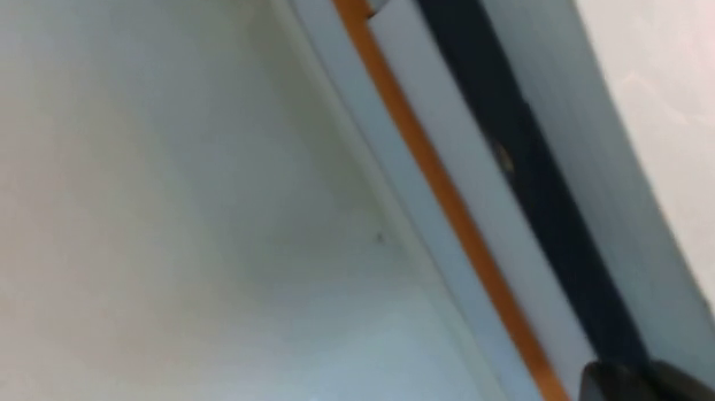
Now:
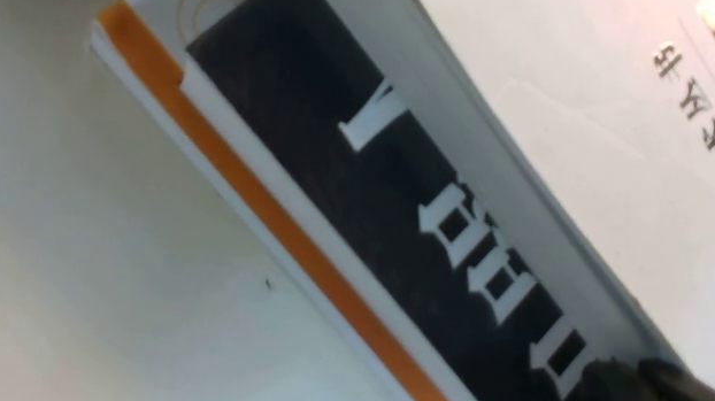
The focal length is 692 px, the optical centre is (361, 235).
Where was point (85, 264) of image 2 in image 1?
[232, 183]
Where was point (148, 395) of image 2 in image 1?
[269, 317]
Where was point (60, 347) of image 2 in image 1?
[199, 255]
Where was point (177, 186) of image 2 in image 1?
[320, 128]
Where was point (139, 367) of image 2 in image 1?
[265, 288]
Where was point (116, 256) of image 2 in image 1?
[260, 181]
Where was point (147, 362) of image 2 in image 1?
[273, 285]
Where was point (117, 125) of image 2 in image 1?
[277, 63]
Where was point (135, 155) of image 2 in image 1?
[288, 93]
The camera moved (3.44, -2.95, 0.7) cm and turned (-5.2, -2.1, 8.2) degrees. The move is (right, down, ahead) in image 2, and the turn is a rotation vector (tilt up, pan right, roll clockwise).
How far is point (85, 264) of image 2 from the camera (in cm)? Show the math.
Same point in image 1: (232, 183)
Lens distortion: small
With the camera's turn undone = (232, 183) rotated by (5.2, 2.1, -8.2) degrees = (246, 137)
Disparity in x = 246 − 85 = 161 px
Pixels from centre = 246 − 361 = -115 px
Depth = (focal length × move right − pixels from centre × move ahead) / disparity = (692 × 3.44 − (-115) × 0.7) / 161 = (2380.48 − (-80.5)) / 161 = 2460.98 / 161 = 15.3 cm
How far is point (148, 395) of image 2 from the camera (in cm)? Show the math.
Same point in image 1: (269, 317)
Lens distortion: small
With the camera's turn undone = (269, 317) rotated by (5.2, 2.1, -8.2) degrees = (303, 264)
Disparity in x = 303 − 148 = 155 px
Pixels from centre = 303 − 361 = -58 px
Depth = (focal length × move right − pixels from centre × move ahead) / disparity = (692 × 3.44 − (-58) × 0.7) / 155 = (2380.48 − (-40.6)) / 155 = 2421.08 / 155 = 15.6 cm
